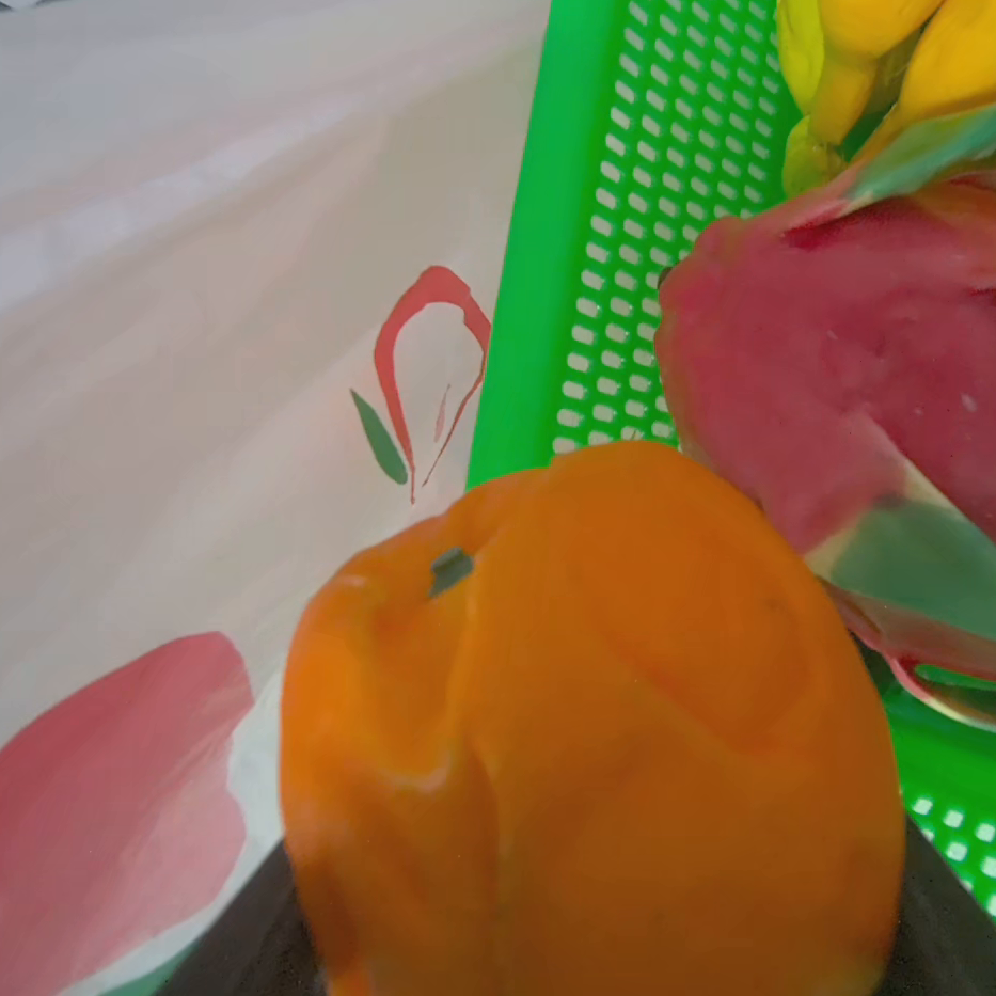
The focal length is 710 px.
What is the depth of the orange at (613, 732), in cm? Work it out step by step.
True size ≈ 6.3 cm
Opposite edges: (282, 732), (889, 732)
Size in the image = 889 - 282 = 607 px
Distance from the camera = focal length × true size / size in the image = 710 × 6.3 / 607 = 7.4 cm
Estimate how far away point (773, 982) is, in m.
0.07
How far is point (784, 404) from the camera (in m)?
0.14
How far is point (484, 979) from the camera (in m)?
0.06
